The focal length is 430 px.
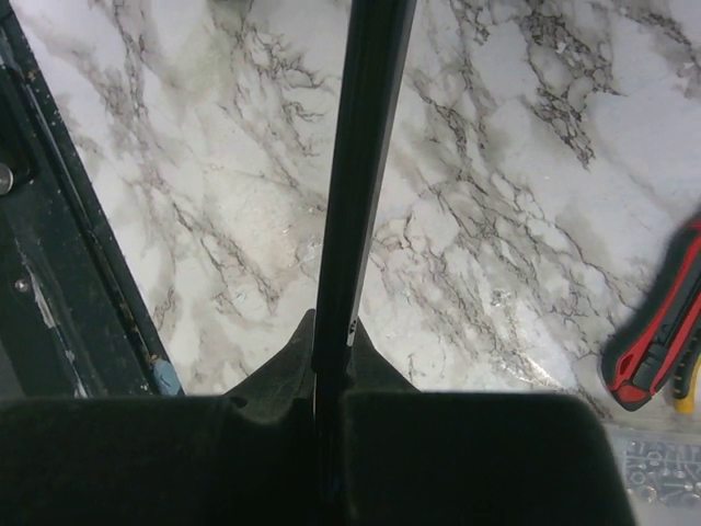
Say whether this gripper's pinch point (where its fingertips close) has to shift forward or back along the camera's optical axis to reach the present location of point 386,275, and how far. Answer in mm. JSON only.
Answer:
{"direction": "forward", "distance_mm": 196}

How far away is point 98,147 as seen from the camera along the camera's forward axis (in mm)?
388

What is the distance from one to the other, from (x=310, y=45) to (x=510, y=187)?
0.197 m

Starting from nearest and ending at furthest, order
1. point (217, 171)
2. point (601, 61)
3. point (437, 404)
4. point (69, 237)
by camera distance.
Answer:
point (437, 404) < point (601, 61) < point (217, 171) < point (69, 237)

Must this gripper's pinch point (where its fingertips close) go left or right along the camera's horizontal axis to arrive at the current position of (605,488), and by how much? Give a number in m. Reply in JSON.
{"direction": "right", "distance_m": 0.024}

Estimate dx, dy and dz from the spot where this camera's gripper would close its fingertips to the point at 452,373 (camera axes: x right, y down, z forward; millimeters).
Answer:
(84, 65, 189)

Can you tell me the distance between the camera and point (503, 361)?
0.331 metres

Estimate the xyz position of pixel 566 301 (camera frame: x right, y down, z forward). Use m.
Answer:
(0.160, 0.028, 0.321)

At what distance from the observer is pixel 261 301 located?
36.5cm

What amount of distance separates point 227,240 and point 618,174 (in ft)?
1.019

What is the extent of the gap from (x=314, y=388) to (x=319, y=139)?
29.2 centimetres

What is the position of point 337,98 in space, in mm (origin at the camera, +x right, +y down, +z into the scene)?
(-12, -135, 346)

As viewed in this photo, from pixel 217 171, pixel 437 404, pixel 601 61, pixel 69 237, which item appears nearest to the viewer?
pixel 437 404

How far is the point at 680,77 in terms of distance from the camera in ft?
0.991

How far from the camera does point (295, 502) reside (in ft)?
0.218

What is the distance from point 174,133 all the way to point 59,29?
15.4cm

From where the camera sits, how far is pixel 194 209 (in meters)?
0.373

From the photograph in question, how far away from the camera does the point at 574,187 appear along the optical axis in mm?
317

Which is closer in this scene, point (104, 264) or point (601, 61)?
point (601, 61)

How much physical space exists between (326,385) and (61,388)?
0.417m

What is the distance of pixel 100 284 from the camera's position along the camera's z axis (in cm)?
39.5

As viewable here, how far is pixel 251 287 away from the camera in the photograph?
0.366m

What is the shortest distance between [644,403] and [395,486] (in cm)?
34.9

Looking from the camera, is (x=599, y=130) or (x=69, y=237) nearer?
(x=599, y=130)

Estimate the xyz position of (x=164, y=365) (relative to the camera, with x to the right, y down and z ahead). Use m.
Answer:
(-0.172, 0.092, 0.391)

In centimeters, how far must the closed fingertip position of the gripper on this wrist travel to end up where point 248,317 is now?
23.5

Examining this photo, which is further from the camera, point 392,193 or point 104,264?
point 104,264
